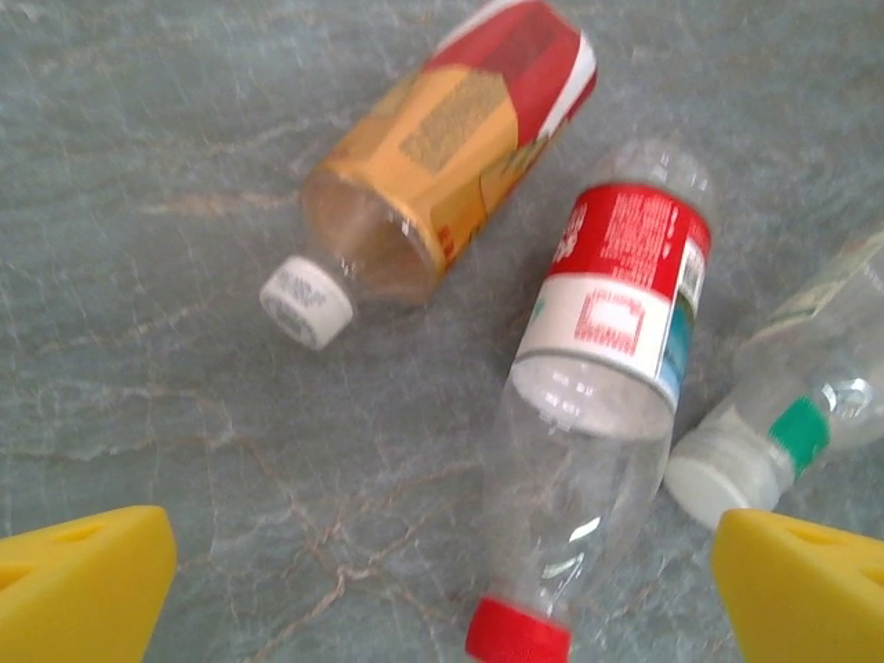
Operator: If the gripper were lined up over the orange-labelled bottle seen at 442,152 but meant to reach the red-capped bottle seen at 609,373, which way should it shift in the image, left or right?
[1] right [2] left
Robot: 1
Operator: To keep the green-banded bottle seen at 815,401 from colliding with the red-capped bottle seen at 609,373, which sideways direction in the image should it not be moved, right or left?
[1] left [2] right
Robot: 1
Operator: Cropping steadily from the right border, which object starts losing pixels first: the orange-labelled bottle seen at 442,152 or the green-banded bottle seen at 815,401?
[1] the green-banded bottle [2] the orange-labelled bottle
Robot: 1
